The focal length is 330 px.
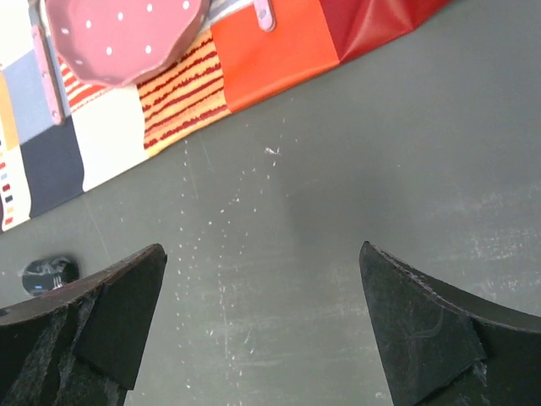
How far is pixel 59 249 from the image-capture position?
358mm

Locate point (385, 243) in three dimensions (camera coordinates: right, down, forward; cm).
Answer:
(8.1, 2.6, 23.3)

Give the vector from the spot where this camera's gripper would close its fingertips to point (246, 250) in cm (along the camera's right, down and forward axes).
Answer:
(-1.6, 1.7, 12.4)

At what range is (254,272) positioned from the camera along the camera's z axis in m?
0.270

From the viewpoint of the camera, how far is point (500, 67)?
207mm

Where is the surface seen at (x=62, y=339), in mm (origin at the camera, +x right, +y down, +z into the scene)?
(-47, 31, 75)

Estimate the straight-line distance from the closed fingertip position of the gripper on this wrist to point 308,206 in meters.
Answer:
0.111

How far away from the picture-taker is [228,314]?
0.915 ft

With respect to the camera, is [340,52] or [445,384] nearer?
[445,384]

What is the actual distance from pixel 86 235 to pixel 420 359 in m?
0.343

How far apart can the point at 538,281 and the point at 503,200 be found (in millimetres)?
52

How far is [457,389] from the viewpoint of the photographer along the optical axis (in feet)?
0.244

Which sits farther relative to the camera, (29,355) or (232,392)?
(232,392)

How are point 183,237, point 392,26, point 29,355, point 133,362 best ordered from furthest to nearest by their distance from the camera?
1. point 183,237
2. point 392,26
3. point 133,362
4. point 29,355

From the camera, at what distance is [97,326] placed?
0.295 ft

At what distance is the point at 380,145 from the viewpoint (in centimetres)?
23.4

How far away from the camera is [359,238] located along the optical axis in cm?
23.9

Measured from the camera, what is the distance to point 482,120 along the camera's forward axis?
0.211m

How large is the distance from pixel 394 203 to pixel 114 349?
0.631ft

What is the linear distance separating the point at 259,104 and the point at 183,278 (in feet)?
0.543

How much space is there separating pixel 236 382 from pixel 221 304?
0.066 meters

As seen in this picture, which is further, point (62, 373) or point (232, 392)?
point (232, 392)

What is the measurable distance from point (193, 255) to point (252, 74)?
0.161 meters

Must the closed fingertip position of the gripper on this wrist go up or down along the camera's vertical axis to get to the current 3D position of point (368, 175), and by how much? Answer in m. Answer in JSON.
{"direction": "up", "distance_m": 0.042}

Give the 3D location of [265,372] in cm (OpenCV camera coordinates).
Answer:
(-0.4, 13.5, 26.6)

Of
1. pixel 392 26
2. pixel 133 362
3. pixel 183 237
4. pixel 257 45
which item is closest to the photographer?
pixel 133 362

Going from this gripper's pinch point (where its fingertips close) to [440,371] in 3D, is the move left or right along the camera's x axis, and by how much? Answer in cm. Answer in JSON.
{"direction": "right", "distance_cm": 4.6}
